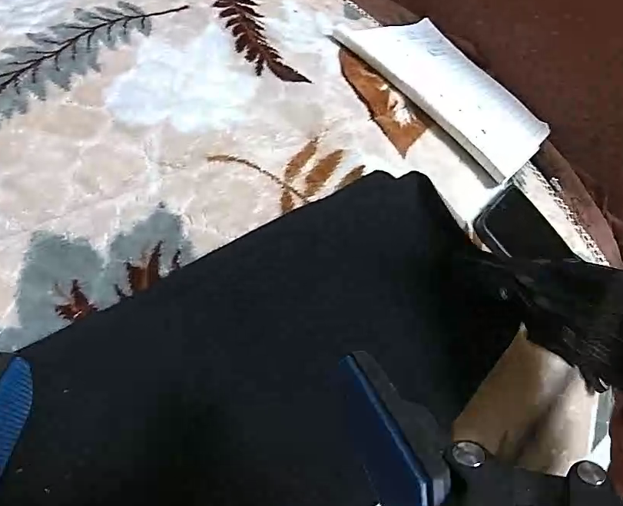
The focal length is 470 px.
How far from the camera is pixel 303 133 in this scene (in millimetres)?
293

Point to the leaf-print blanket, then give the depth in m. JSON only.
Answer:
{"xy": [52, 129], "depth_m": 0.221}

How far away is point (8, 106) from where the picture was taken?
21.8 cm

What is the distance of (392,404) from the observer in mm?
97

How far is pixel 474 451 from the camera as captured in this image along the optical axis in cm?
8.4

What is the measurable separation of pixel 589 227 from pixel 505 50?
210 mm

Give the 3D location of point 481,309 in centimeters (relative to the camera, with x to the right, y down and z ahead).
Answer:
(9.2, 3.0, 24.1)

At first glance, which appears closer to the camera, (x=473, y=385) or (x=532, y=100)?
(x=473, y=385)

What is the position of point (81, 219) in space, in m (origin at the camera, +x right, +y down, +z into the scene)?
(-0.106, -0.016, 0.201)

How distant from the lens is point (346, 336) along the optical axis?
0.21 meters

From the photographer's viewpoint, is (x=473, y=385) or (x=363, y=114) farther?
(x=363, y=114)

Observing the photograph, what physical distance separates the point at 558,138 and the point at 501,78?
3.57 inches

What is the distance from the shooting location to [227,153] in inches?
10.06

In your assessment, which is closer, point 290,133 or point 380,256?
point 380,256

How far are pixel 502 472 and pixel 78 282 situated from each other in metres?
0.18

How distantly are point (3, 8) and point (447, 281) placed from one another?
0.36m

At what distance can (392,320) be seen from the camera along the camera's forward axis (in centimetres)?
21.9

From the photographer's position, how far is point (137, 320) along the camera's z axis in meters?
0.17

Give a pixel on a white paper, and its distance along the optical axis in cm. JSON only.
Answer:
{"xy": [437, 89], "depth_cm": 39.8}

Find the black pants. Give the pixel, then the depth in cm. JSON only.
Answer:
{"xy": [192, 382], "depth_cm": 17.0}
